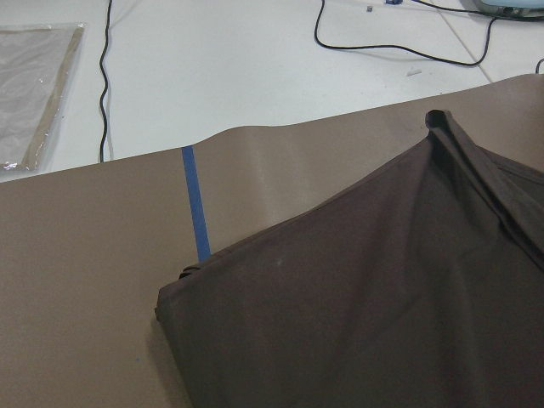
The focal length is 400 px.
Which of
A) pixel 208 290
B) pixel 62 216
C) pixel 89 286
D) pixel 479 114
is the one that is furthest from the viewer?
pixel 479 114

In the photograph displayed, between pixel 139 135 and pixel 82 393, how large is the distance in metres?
0.33

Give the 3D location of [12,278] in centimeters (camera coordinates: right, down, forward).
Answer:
(-20.0, 5.5, 30.3)

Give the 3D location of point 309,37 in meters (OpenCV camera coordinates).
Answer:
(0.056, -0.254, 0.595)

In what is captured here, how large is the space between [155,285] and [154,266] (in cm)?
1.5

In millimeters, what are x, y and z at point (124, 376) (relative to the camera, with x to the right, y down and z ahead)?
(-99, 114, 266)

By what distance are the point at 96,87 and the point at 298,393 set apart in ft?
1.62

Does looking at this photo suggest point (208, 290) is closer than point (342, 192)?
Yes

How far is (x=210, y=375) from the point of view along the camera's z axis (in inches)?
9.70

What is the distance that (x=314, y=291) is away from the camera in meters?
0.28

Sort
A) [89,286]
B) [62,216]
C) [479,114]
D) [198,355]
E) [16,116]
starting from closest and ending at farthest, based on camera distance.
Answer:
[198,355]
[89,286]
[62,216]
[479,114]
[16,116]

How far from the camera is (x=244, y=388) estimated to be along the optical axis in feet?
0.80

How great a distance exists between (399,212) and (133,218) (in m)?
0.22

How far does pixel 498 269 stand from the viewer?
29.4cm

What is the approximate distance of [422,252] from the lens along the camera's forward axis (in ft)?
0.99

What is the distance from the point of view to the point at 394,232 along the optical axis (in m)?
0.31

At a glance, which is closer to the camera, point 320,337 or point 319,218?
point 320,337

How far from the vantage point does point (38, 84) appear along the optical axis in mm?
549

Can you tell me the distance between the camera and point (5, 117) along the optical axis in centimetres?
51.7

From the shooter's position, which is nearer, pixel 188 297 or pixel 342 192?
pixel 188 297

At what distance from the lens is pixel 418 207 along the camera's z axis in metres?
0.32

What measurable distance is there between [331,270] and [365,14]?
49.5 centimetres

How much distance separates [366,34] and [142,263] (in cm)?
48.5
